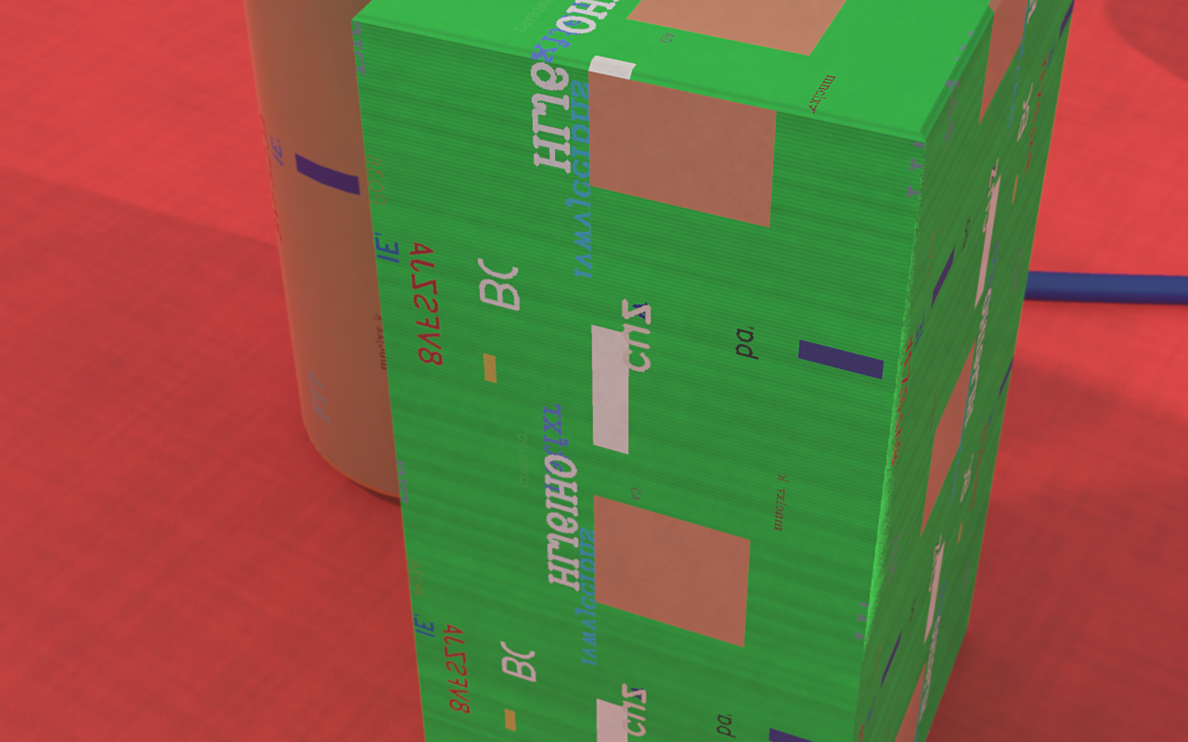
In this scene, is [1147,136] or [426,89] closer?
[426,89]

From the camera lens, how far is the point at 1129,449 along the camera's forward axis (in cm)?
38.5

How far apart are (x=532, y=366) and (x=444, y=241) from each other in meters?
0.019

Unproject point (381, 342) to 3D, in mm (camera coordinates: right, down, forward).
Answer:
(-39, -5, 345)

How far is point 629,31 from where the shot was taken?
19.9cm

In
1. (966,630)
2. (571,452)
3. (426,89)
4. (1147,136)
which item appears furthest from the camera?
(1147,136)

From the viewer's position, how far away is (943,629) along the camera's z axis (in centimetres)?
30.8

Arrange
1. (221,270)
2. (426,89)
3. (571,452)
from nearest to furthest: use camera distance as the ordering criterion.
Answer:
(426,89), (571,452), (221,270)

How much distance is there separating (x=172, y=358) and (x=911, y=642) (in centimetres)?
19.9

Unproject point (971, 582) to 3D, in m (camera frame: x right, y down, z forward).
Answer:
(0.066, 0.037, 0.332)

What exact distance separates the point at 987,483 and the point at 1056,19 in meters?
0.092

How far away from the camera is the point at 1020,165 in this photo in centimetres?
25.4

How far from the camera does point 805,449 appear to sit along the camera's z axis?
214 mm

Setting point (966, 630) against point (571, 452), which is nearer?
point (571, 452)

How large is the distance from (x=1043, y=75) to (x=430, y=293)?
0.090 meters

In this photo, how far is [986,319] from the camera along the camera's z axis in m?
0.260

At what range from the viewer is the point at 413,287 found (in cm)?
22.3

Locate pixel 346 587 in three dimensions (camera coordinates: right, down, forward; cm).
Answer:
(-4.7, 4.1, 35.7)

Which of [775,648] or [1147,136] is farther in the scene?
[1147,136]

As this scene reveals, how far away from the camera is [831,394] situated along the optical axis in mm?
207

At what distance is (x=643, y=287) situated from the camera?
20.9 cm

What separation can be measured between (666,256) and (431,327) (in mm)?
36

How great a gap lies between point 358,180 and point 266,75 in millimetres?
24
